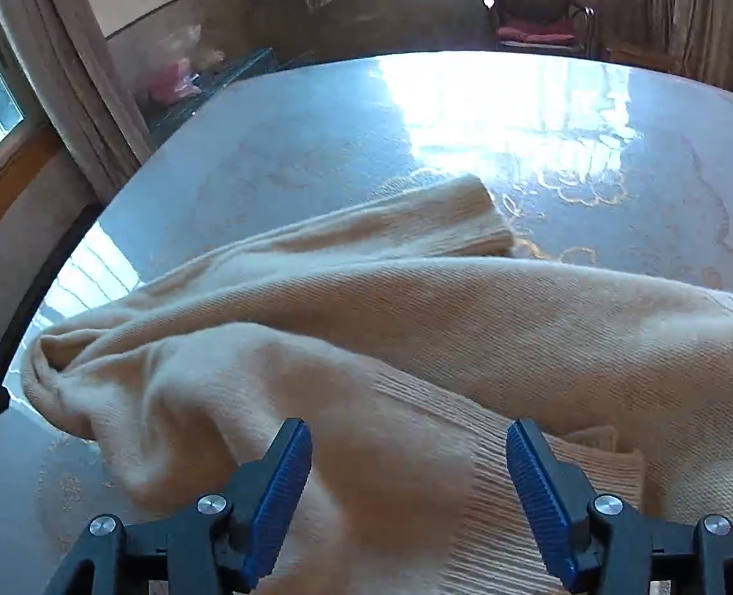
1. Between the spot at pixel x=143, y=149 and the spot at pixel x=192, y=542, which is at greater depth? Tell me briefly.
The spot at pixel x=143, y=149, by depth.
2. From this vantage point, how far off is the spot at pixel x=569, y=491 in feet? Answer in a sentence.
It's about 0.2 ft away.
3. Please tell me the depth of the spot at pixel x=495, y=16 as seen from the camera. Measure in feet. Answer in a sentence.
The camera is 5.6 ft from the spot at pixel x=495, y=16.
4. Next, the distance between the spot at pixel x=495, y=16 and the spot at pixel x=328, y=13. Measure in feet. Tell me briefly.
3.5 ft or so.
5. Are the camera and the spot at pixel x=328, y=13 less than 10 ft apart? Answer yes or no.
Yes
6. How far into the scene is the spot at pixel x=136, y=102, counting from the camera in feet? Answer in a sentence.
I'd estimate 5.1 ft.
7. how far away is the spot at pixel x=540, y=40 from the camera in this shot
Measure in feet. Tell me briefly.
5.3 ft, roughly.
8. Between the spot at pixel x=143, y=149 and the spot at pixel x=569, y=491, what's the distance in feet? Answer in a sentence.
I'd say 6.4 ft.
